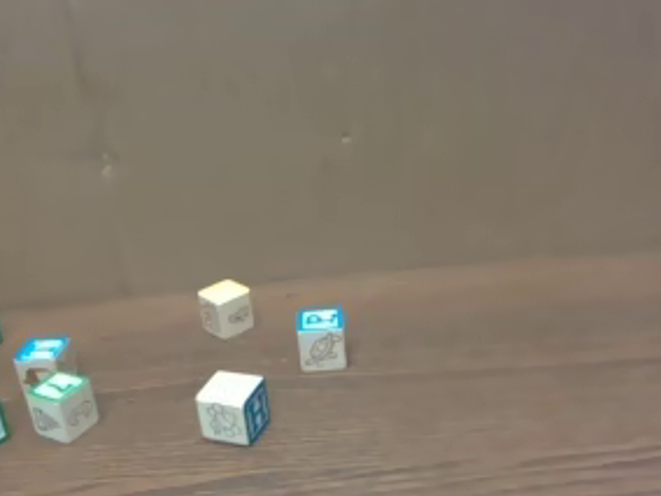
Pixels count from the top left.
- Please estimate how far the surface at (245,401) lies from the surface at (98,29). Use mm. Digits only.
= 308
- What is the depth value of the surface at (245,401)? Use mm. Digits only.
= 417
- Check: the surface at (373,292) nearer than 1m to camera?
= yes
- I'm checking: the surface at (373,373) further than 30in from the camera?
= no
